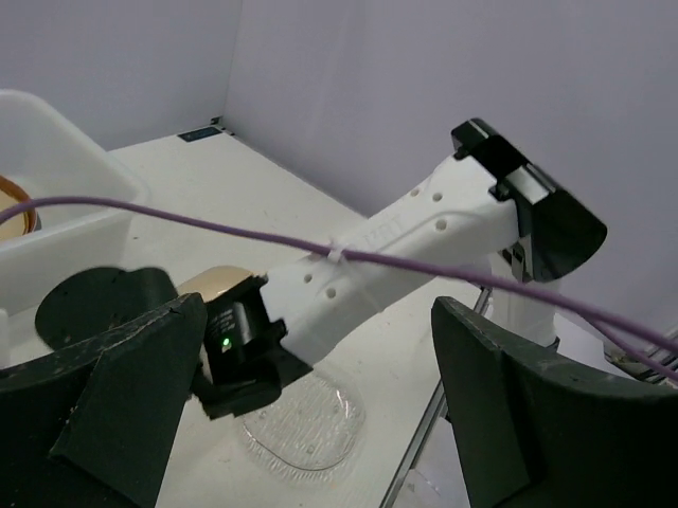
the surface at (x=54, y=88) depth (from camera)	64.1 centimeters
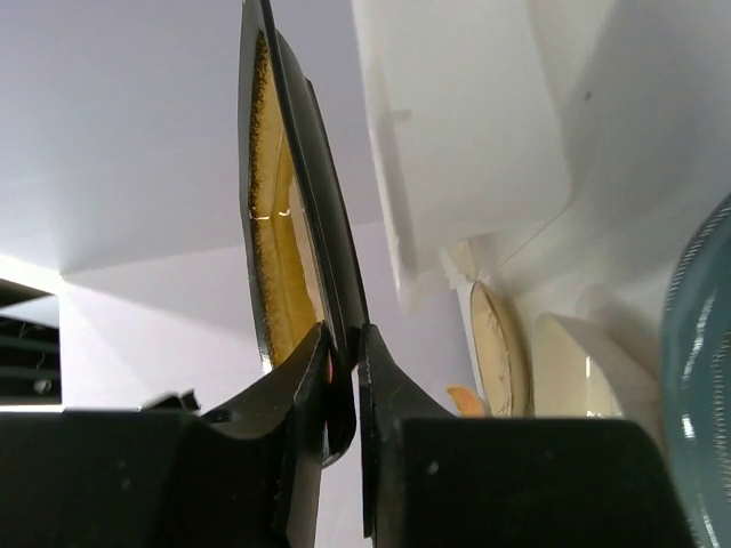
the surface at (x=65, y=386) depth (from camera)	102.5 centimeters
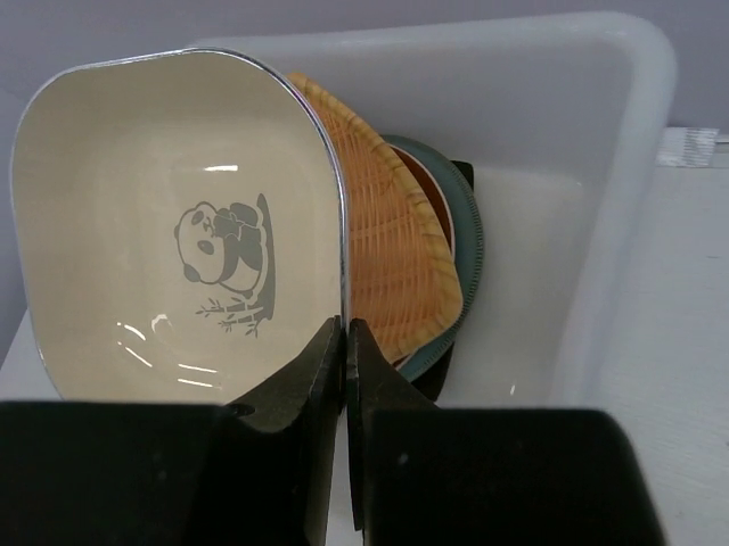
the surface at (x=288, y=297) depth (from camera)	19.3 centimeters
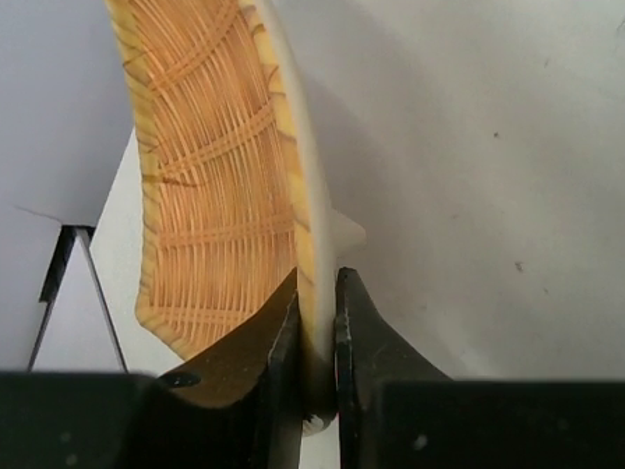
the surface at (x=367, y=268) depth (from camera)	23.1 centimeters
